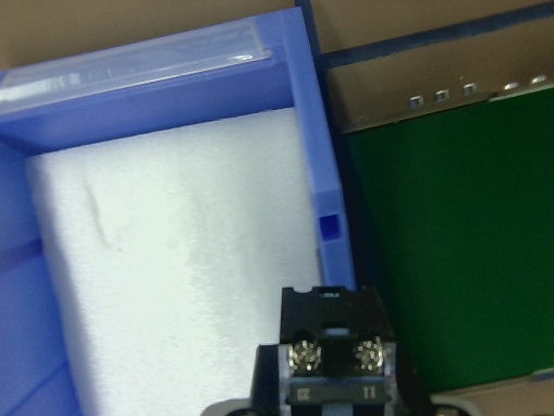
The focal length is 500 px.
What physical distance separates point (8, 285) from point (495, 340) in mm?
284

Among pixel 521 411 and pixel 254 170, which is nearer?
pixel 254 170

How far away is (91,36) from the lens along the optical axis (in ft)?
1.08

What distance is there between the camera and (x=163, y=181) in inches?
12.53

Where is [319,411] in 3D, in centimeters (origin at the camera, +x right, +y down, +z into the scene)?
(1.1, 5.0, 12.6)

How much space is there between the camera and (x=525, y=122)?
26.3cm

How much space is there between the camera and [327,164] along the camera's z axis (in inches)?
8.06

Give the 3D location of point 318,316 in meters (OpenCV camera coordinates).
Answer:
(0.012, 0.031, 0.146)

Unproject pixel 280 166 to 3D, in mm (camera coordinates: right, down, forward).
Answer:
(2, -26, 313)

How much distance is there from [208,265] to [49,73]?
144 mm

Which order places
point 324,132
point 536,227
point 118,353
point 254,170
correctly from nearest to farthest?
point 324,132 < point 536,227 < point 254,170 < point 118,353

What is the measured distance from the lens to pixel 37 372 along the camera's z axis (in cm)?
31.7

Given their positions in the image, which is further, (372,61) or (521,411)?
(521,411)

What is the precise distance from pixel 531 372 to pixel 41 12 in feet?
1.22

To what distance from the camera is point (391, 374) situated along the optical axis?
5.11 inches

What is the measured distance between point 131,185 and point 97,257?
0.168ft

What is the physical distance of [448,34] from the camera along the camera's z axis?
31.8 cm

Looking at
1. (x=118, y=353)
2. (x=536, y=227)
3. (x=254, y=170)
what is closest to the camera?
(x=536, y=227)

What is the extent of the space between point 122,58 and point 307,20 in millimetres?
119

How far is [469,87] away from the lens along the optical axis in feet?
1.05

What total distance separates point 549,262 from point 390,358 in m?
0.19

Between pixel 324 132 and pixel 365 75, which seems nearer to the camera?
pixel 324 132

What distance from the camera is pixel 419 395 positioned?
0.12 m
